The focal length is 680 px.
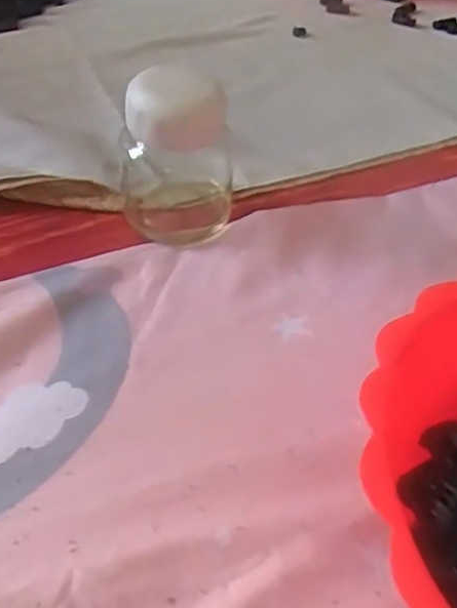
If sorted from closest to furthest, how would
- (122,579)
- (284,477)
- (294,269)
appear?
(122,579) → (284,477) → (294,269)

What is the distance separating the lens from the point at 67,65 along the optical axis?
0.610 metres

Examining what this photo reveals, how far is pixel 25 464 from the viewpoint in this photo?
0.351 meters

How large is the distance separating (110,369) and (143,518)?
0.088 meters

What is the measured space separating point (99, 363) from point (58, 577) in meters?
0.114

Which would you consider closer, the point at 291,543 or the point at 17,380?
the point at 291,543

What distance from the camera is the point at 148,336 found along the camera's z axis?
0.407 metres

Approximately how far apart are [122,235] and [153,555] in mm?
217

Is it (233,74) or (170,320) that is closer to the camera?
(170,320)

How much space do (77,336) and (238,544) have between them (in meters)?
0.151

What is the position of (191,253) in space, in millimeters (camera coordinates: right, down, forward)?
(-25, -34, 455)

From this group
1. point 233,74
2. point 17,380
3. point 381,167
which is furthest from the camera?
point 233,74

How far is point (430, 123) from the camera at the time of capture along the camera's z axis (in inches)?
22.55

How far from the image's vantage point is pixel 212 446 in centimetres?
35.9

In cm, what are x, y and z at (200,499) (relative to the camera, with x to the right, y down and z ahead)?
(-1.3, 9.2, 34.0)

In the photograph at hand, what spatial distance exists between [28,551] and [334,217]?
11.13 inches

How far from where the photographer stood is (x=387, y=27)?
2.352 ft

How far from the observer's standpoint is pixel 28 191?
484 mm

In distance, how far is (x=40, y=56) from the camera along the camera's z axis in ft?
2.073

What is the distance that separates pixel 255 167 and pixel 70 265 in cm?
17.2

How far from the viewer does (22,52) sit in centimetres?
64.3

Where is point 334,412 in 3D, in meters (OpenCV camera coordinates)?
(0.056, 0.056, 0.367)

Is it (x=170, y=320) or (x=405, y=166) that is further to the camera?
(x=405, y=166)
